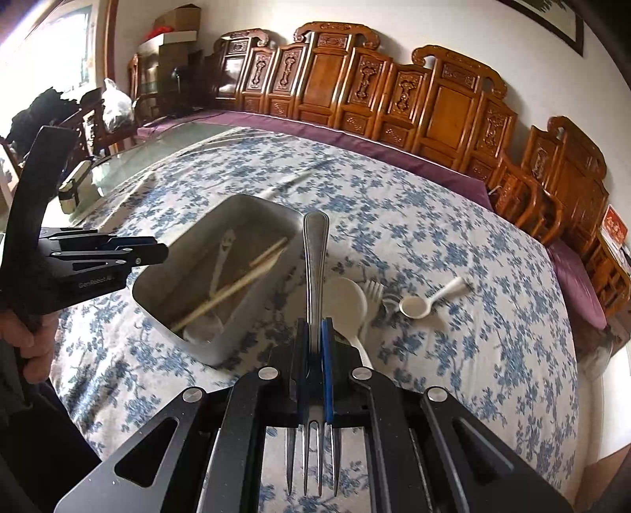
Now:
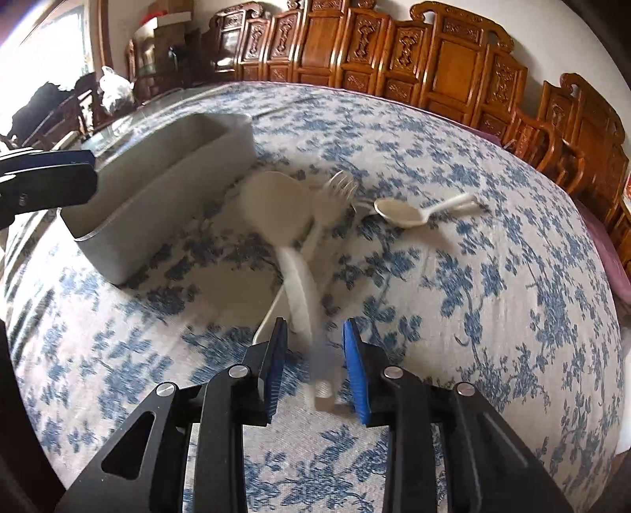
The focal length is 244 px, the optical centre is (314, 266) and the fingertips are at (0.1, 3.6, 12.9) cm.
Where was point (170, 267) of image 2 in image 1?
[259, 352]
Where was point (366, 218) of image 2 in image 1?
[393, 314]
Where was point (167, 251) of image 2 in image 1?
[253, 339]
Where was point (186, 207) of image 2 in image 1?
[261, 301]
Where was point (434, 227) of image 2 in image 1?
[434, 312]
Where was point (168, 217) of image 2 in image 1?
[252, 313]
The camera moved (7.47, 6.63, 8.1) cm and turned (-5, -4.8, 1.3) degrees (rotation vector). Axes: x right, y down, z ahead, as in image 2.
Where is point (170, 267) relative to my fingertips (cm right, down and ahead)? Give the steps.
Match in image 1: (259, 352)
Lens distortion: too large to triangulate
Depth by eye ~ 15.9 cm
Right of the camera ~ -10.8 cm
Down from the camera ~ 0.1 cm
From the fingertips = (right, down, depth) - fingertips = (-10.8, 0.1, 15.9) - (0.1, 3.6, 12.9) = (-10.9, -3.5, 3.0) cm
If I closed now, would that point be between the fingertips? no
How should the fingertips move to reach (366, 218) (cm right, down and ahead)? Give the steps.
Match in image 1: (393, 314)
Lens distortion: small
Without the rotation = (393, 314) rotated by (5, 4.8, -1.3) degrees = (416, 291)
Shift in y = 291 - 218 = 73 px
Pixels from centre = 291 - 266 = 25 px
Depth = (focal length * move down - pixels from centre * move ahead) / shift = (244 * 6.63 - 25 * 8.1) / 73 = (1617.72 - 202.5) / 73 = 1415.22 / 73 = 19.4 cm
Right of the camera ~ 4.3 cm
Down from the camera ~ -4.0 cm
From the fingertips = (right, down, depth) - fingertips = (4.3, -4.0, 19.4) - (0.1, 3.6, 12.9) = (4.2, -7.6, 6.5) cm
If I closed now, would that point be between the fingertips? no
